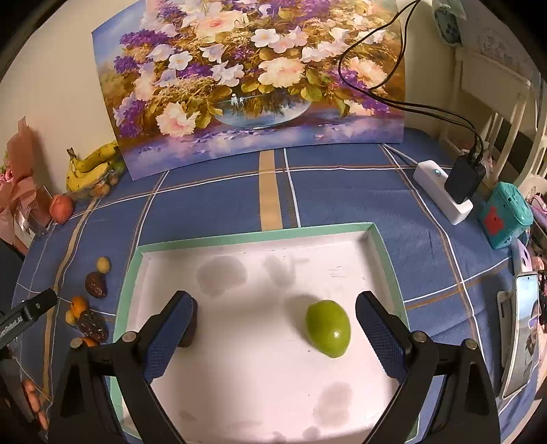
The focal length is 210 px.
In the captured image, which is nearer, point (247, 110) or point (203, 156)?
point (247, 110)

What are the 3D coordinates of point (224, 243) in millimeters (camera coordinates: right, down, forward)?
(-54, 10, 230)

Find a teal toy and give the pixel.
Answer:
(505, 218)

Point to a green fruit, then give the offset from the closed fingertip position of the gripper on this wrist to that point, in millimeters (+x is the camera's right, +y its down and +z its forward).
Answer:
(328, 328), offset (43, 37, 21)

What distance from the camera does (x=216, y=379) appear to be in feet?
0.52

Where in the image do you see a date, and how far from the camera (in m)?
[189,335], 0.170 m

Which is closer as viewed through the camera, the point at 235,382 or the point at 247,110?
the point at 235,382

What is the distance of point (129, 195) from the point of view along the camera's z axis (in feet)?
1.14

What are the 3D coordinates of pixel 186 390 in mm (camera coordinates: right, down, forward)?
(-85, 154, 152)

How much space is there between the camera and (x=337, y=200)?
0.27 metres

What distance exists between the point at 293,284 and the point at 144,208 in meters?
0.28

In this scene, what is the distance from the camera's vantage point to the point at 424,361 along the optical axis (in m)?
0.05

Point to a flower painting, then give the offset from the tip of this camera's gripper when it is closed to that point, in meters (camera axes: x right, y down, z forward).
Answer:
[252,79], offset (-0.034, -0.291, 0.145)

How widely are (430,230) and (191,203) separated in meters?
0.34

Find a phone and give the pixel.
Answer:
(520,328)

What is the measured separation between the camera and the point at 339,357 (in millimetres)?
161

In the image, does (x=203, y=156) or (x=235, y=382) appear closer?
(x=235, y=382)

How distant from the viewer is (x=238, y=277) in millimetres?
223

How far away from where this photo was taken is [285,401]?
0.14 m

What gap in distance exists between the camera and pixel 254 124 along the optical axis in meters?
0.33

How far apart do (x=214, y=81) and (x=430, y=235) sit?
0.40 m

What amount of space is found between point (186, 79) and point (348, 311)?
0.41 meters
